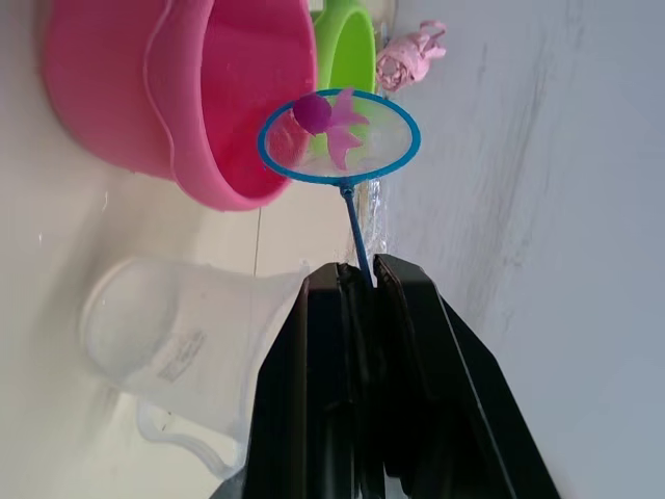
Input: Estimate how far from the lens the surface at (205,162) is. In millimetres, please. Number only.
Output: 158
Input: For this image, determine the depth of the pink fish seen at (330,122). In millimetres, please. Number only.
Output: 184
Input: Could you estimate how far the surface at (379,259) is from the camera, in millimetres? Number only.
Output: 88
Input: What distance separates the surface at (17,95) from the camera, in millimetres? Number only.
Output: 167
